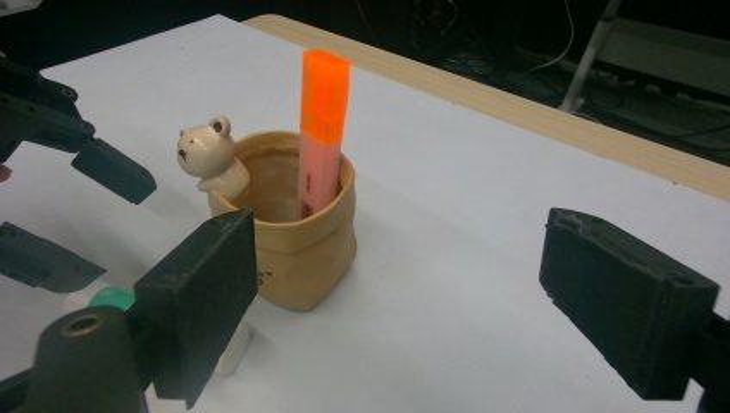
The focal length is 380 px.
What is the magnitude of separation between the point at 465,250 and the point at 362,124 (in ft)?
0.539

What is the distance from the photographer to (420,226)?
0.266m

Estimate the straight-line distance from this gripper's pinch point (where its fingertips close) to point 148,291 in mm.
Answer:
68

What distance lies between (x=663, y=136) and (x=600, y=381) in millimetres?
1607

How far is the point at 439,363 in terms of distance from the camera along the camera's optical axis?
0.198 metres

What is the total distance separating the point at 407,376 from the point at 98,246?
0.216m

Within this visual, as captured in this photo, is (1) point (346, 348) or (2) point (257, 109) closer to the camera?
(1) point (346, 348)

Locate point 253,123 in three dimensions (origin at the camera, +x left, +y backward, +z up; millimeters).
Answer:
(105, -355, 79)

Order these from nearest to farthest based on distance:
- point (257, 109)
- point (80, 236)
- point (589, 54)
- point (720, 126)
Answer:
point (80, 236) → point (257, 109) → point (589, 54) → point (720, 126)

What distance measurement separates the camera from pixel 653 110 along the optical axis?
1.513 m

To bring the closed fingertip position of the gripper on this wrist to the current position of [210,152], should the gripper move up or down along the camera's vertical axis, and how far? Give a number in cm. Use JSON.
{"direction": "up", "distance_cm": 3.0}

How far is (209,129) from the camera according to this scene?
0.168m

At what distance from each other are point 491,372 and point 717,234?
0.207 meters

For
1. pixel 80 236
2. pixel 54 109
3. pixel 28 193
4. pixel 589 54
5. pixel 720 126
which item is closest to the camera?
pixel 54 109

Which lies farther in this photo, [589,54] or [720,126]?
[720,126]

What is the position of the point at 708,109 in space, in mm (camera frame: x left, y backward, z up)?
(-1392, -1505, 390)

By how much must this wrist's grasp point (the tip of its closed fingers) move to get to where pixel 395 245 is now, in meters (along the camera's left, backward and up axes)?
(-0.012, -0.141, -0.020)

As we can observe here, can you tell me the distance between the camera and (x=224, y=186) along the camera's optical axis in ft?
0.579

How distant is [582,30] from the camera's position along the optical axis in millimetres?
1479

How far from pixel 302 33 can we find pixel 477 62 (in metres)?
1.436

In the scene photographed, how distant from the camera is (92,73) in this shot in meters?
0.419

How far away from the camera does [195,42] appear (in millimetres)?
481

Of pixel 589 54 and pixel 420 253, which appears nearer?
pixel 420 253

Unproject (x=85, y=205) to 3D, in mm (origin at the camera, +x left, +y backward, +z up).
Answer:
(207, -276, 0)

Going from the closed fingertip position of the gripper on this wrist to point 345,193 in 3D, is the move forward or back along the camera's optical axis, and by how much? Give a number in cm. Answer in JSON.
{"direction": "forward", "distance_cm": 6.6}

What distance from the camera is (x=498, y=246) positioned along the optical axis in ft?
0.833

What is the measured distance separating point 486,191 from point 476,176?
0.062 feet
